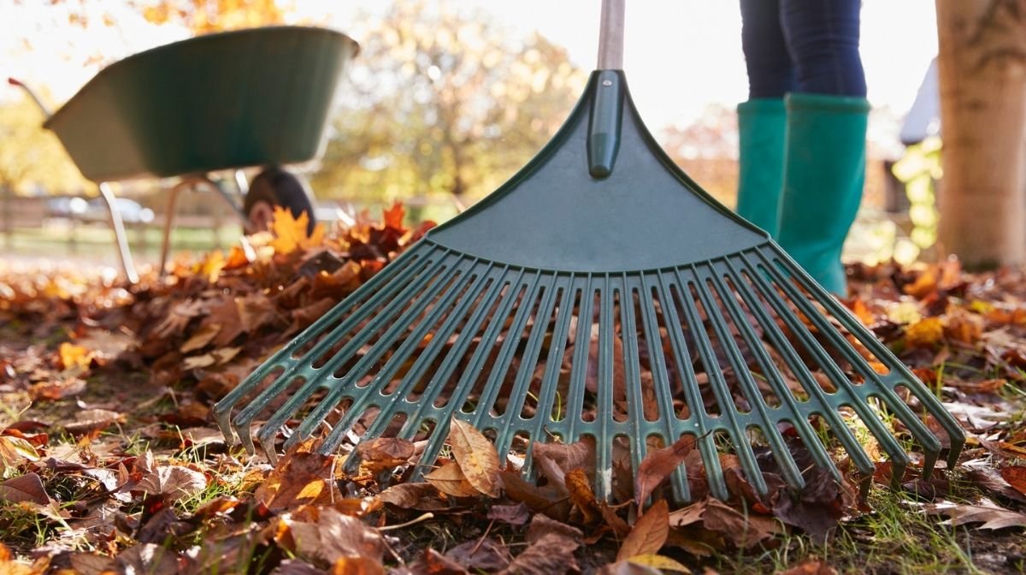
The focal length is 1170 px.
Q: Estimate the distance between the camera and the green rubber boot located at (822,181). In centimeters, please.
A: About 210cm.
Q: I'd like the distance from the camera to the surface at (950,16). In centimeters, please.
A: About 366cm.
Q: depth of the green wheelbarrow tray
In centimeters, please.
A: About 301cm.
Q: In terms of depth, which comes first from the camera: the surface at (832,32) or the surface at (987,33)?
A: The surface at (832,32).
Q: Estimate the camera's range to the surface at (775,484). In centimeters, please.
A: About 154cm.
